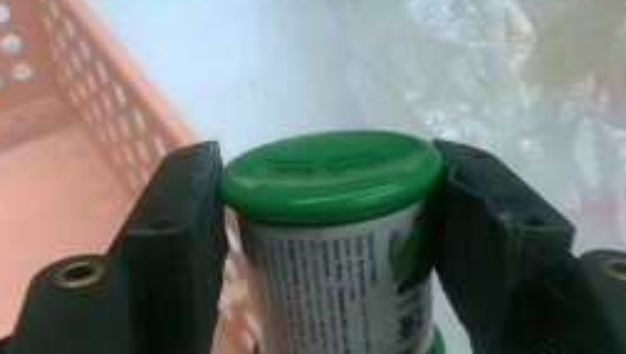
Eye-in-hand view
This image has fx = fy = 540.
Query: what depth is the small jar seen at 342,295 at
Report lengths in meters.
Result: 0.083 meters
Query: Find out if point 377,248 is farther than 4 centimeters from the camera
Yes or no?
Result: Yes
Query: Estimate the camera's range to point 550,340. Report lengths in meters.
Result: 0.067 meters
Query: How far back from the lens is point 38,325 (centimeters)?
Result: 5.9 centimeters
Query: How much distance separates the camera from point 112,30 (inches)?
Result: 12.8 inches
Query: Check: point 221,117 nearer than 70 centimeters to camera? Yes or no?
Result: Yes
